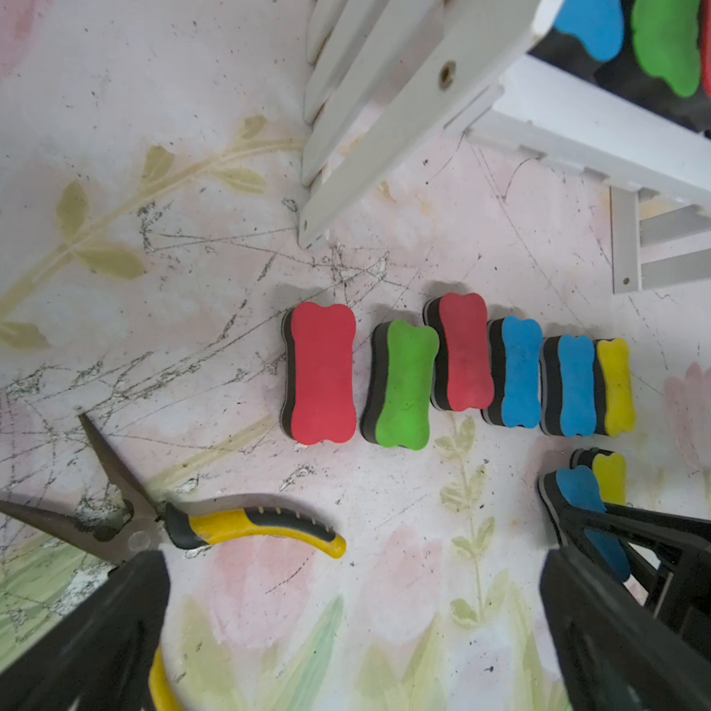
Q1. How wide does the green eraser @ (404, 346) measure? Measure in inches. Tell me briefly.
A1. Approximately 1.5 inches.

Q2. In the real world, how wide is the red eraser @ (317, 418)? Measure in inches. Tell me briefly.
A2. Roughly 1.4 inches.

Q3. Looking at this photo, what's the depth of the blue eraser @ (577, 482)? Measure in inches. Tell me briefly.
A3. 11.2 inches from the camera.

